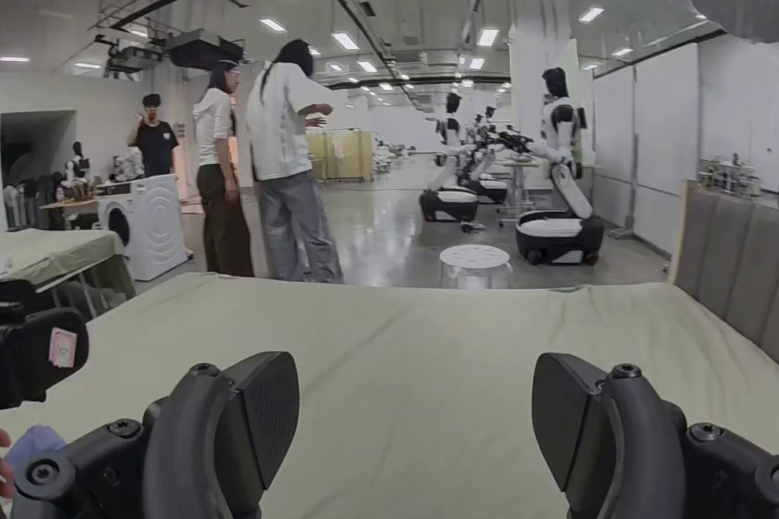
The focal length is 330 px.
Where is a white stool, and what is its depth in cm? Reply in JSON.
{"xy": [464, 265], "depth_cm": 135.0}
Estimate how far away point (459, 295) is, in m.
1.03
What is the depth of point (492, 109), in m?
4.84
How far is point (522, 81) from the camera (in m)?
5.38
